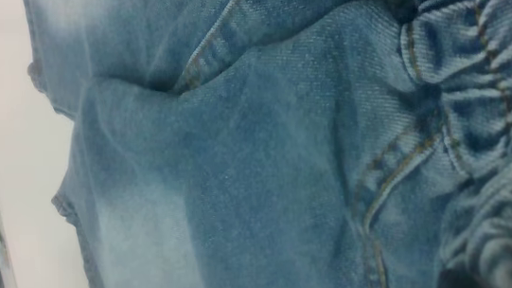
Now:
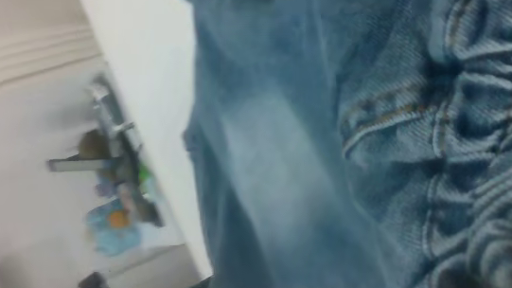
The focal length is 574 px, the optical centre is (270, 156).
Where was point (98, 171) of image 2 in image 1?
out of view
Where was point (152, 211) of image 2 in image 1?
out of view
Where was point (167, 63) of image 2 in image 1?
[52, 173]
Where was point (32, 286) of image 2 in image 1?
out of view
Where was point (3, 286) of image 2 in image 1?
out of view
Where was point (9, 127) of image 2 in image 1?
out of view
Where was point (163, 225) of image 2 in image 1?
out of view
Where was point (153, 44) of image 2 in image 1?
[41, 148]
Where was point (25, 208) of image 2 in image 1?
out of view
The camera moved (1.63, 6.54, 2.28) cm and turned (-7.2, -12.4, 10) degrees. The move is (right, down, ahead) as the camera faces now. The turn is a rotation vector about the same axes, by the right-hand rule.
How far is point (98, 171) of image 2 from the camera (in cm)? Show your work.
In image 1: out of view, so can't triangulate
Depth ≈ 306.0 cm
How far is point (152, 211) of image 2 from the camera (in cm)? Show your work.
In image 1: out of view, so can't triangulate
Depth ≈ 214.8 cm
